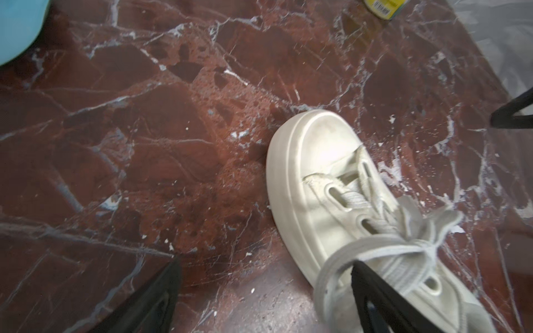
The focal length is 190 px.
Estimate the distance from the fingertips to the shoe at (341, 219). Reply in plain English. The gap between the jaw tips and the shoe at (341, 219) is about 71 mm.
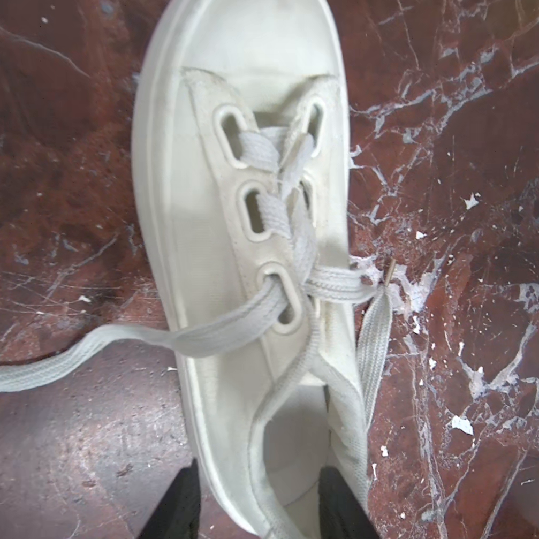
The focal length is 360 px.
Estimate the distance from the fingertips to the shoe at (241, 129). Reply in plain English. The gap between the jaw tips and the shoe at (241, 129) is about 117 mm.
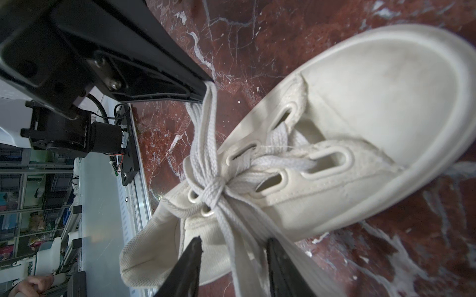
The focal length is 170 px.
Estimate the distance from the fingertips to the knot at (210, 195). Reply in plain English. The gap between the jaw tips and the knot at (210, 195) is about 30 mm.
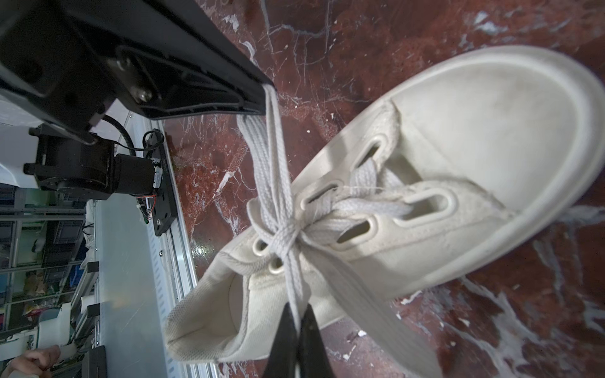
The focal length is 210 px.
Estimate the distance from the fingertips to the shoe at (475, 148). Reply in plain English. The gap between the jaw tips and the shoe at (475, 148) is about 96 mm.
